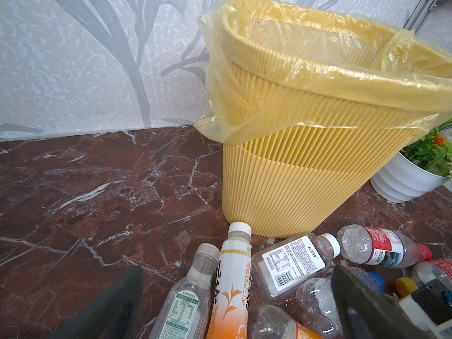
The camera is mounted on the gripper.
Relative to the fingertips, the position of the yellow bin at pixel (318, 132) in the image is higher.
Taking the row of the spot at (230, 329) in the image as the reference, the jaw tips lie above it.
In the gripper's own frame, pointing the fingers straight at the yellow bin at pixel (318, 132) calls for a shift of 8 cm right and 4 cm up.
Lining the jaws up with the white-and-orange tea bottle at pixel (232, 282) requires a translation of 0 cm left and 16 cm down.
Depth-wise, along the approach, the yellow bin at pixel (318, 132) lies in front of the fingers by 11 cm.
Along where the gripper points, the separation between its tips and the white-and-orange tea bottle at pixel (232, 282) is 11 cm.
